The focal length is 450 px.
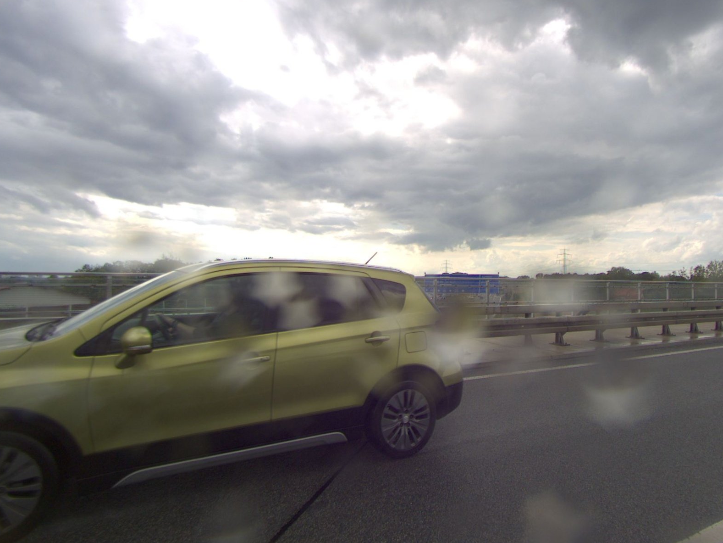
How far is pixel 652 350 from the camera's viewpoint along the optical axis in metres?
8.57

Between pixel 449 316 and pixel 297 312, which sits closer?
pixel 297 312

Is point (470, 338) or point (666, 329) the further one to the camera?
point (666, 329)

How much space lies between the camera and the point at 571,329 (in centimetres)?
1098

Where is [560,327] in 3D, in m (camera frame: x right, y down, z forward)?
(4.05, 1.10, 8.93)

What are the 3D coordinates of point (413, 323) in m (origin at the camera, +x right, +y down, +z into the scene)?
(0.43, 0.42, 3.72)

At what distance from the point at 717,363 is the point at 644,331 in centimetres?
356

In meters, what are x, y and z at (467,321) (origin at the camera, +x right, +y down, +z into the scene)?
(0.94, 0.43, 3.95)

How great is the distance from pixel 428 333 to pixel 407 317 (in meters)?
0.22

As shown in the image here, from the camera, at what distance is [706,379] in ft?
20.7

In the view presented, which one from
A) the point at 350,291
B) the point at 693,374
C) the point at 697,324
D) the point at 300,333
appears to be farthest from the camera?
the point at 697,324

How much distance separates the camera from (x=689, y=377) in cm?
647

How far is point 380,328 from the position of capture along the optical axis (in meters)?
3.59

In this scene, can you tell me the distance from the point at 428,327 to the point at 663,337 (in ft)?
32.6

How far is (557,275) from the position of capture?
45.3 ft

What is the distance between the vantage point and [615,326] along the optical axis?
1144cm

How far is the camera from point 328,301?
3.44m

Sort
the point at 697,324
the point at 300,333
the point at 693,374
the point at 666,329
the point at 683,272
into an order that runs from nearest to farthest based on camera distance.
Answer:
the point at 300,333, the point at 693,374, the point at 666,329, the point at 697,324, the point at 683,272

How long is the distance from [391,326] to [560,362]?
500 centimetres

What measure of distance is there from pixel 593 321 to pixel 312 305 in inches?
310

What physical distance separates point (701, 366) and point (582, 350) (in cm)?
188

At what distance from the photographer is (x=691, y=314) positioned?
36.5 feet

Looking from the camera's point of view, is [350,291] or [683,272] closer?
[350,291]
